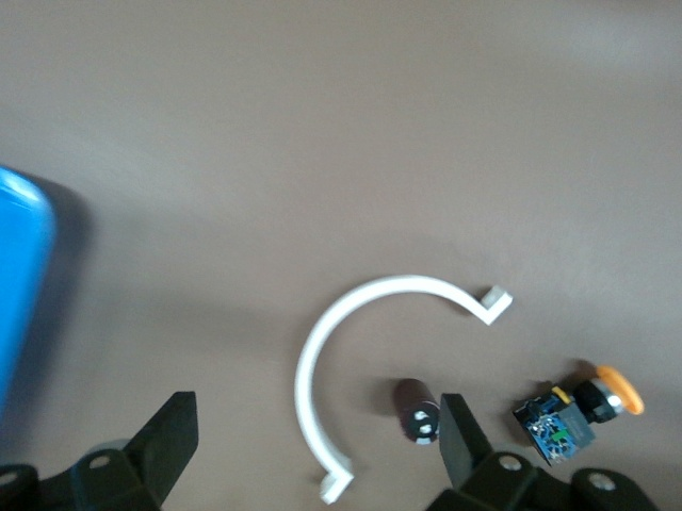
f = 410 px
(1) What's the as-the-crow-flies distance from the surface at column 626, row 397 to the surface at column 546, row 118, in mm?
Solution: 205
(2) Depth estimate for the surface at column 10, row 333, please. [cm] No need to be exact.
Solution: 28
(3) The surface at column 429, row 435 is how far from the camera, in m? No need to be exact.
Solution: 0.26
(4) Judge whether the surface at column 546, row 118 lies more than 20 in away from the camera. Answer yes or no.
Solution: no
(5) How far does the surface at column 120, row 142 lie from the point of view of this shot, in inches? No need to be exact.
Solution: 12
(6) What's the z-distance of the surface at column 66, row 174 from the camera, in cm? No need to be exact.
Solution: 30
